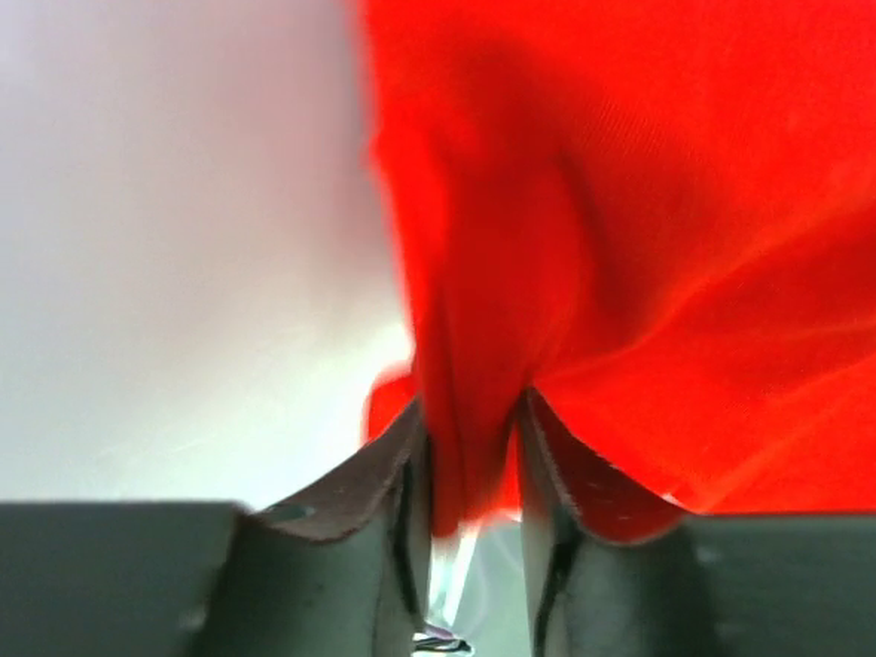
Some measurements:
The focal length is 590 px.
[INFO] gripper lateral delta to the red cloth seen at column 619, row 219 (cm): right 4.0
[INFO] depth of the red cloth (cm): 16.3
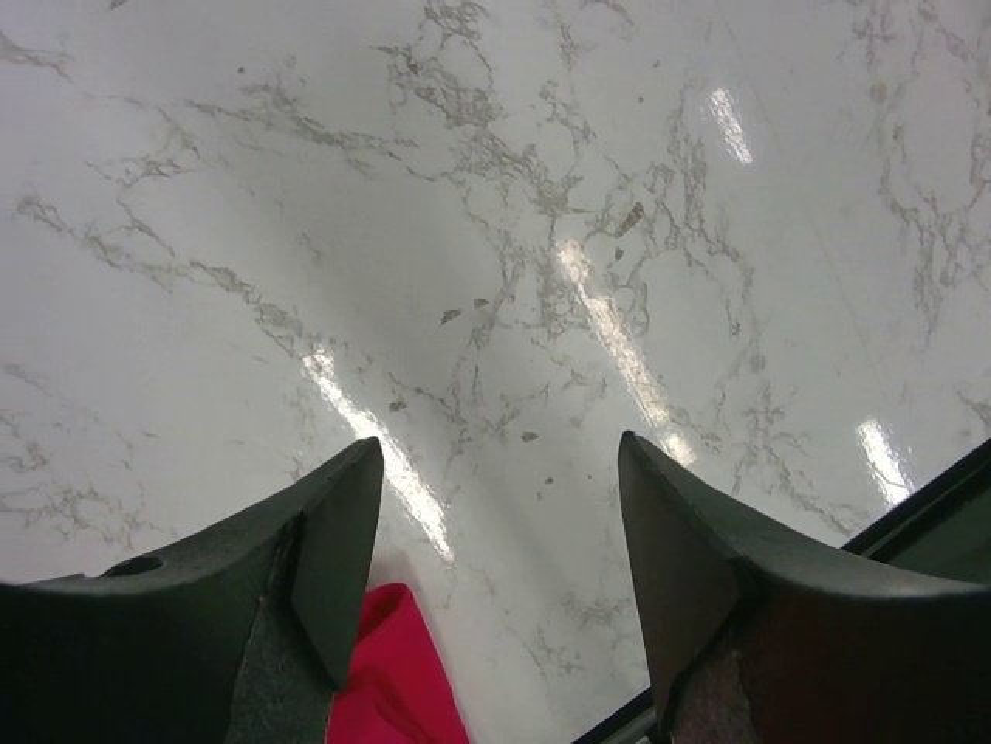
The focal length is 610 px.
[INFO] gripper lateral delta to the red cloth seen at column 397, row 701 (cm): left 6.0
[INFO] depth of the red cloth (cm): 34.5
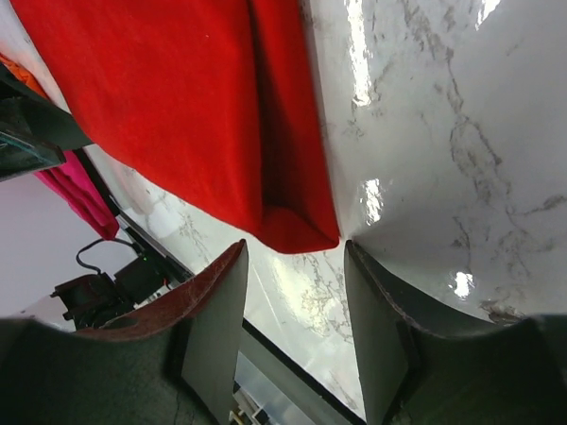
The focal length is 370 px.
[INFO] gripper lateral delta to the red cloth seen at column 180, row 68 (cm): left 4.2
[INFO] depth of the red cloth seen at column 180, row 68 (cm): 13.5
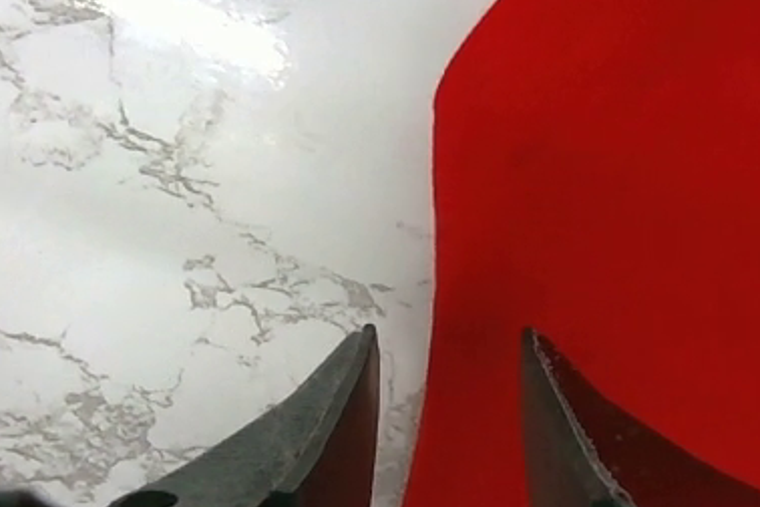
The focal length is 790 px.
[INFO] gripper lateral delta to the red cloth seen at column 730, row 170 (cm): right 5.8
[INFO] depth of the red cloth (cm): 15.9
